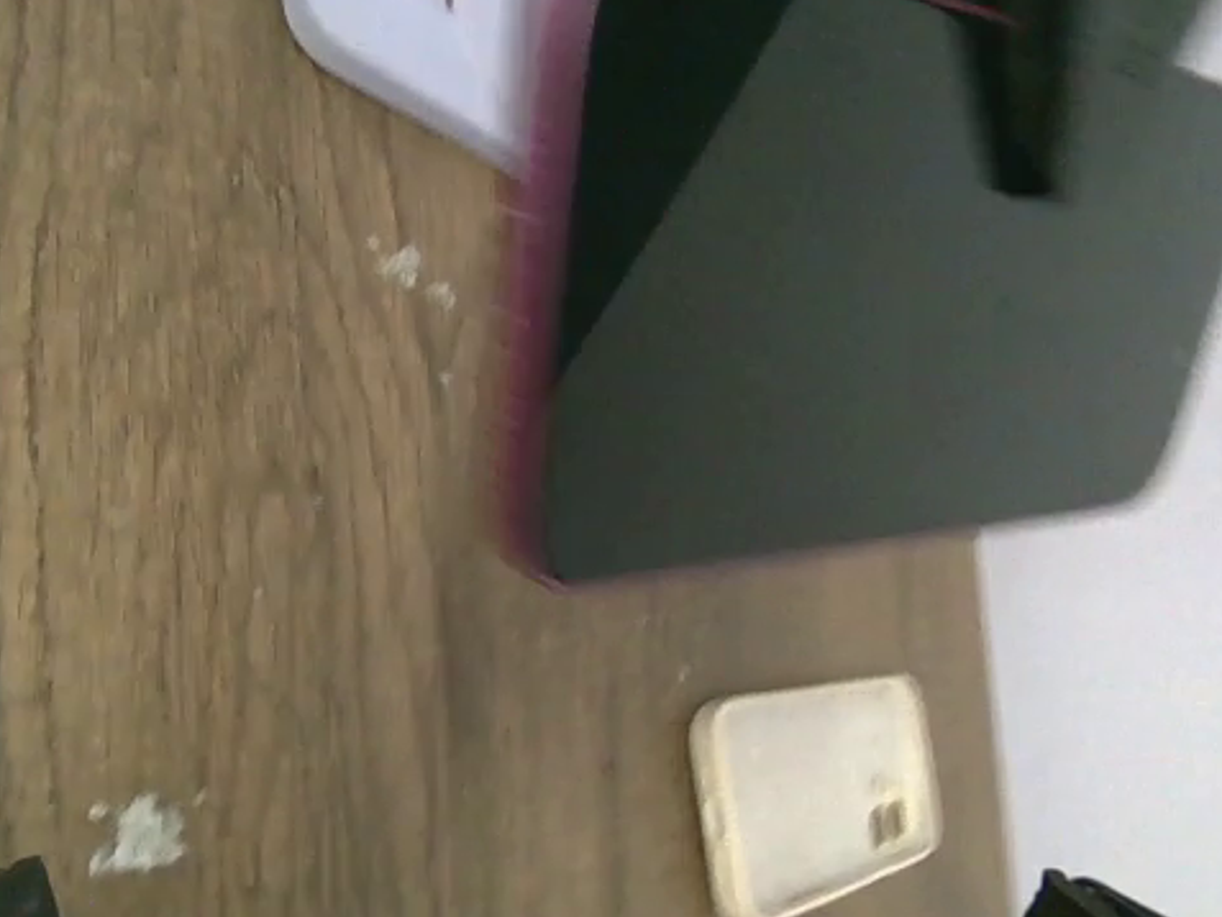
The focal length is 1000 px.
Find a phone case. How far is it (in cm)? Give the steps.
Location: (815, 790)
Endpoints: (801, 689), (833, 896)
Size in the image = √((833 - 801)² + (896 - 689)²) = 209 px
True size ≈ 7.9 cm
Depth = focal length × true size / size in the image = 1000 × 7.9 / 209 = 37.8 cm
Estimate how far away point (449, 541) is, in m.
0.276
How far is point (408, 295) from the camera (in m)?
0.277
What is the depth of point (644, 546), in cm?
11.7
